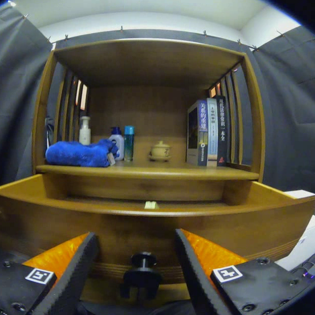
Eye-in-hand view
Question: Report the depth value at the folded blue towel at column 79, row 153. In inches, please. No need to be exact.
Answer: 14

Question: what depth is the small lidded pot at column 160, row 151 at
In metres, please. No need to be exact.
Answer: 0.59

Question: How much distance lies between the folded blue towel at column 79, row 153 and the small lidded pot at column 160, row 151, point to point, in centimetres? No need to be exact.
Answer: 30

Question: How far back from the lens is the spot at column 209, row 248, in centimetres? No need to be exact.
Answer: 11

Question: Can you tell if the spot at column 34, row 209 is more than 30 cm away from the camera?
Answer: no

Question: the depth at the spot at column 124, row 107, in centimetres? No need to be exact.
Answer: 64

